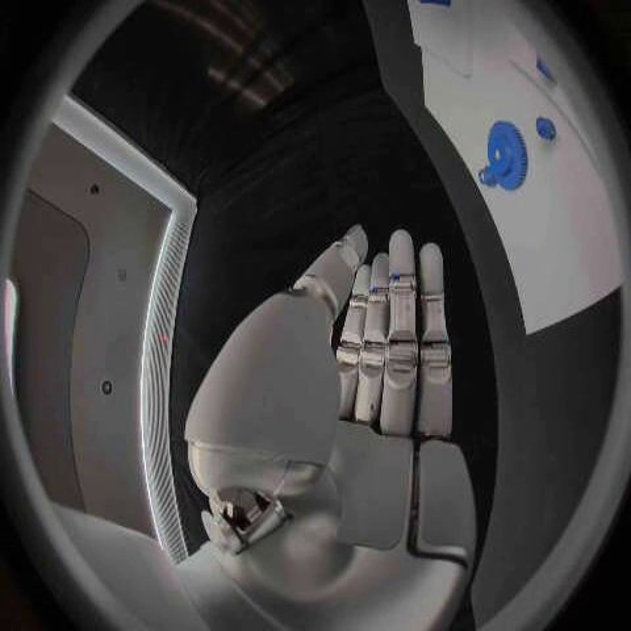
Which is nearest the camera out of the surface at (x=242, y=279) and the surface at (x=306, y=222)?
surface at (x=306, y=222)
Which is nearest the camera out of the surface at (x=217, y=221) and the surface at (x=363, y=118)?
surface at (x=363, y=118)
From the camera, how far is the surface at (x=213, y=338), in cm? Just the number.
101.9
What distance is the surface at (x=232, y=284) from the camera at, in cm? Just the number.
100.6
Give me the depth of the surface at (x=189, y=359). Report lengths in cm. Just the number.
113.4
